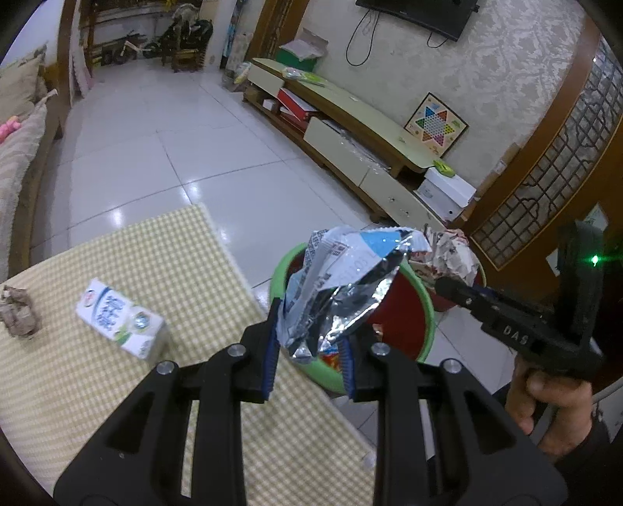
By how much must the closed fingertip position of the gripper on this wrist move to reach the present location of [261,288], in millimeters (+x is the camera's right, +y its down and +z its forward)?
(-166, 114, 666)

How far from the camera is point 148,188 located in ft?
2.86

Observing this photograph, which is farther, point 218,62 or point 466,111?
point 218,62

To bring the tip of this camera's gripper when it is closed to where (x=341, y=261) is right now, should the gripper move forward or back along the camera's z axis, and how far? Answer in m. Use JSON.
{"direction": "back", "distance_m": 0.041}

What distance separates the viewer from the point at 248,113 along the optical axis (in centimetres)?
159.5

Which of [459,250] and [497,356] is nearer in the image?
[459,250]

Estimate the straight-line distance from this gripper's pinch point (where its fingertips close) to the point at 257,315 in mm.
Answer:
171

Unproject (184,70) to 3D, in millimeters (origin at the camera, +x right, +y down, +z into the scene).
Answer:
(-1497, -2069, 1987)

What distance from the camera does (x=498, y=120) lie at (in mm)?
836

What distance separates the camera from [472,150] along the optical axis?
1026 mm

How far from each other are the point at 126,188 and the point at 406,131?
1.52m

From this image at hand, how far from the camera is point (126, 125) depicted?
3.588ft

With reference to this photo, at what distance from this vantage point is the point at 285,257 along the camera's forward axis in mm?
314

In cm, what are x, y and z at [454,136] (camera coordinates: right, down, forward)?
(79.8, -59.6, 105.2)

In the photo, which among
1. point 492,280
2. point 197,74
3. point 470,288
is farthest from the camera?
point 197,74

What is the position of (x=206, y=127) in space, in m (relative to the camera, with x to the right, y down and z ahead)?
(-0.663, -0.747, 1.300)

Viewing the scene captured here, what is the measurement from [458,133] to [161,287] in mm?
1427

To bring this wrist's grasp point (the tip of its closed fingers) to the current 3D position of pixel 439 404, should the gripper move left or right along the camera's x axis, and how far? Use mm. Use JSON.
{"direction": "right", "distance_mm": 41}

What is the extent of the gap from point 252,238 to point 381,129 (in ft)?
2.72

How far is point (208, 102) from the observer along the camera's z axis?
5.100 feet

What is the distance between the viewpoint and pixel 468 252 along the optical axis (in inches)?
7.25

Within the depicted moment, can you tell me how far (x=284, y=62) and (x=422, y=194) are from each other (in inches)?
57.01

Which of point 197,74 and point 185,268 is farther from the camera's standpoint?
point 197,74

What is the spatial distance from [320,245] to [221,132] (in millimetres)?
1507

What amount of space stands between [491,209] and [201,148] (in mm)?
1626

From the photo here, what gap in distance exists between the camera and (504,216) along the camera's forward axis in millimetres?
962

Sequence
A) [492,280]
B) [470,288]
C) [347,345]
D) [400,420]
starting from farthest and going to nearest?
[492,280] → [470,288] → [347,345] → [400,420]
